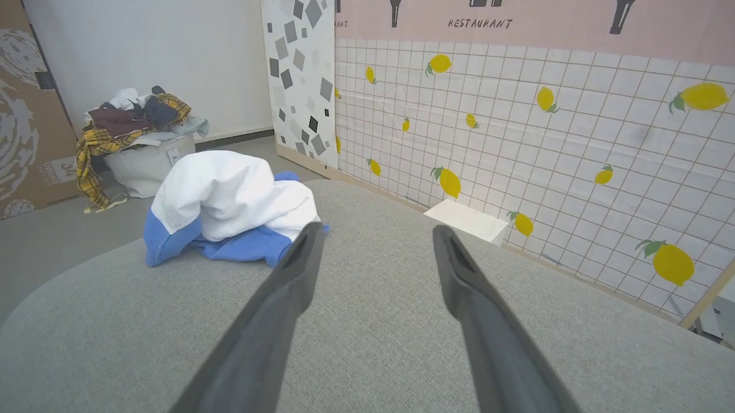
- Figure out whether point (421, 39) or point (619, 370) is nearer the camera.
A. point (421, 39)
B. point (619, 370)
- B
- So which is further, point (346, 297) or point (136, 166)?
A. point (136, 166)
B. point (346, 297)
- A
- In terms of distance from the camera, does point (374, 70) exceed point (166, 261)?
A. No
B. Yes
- B
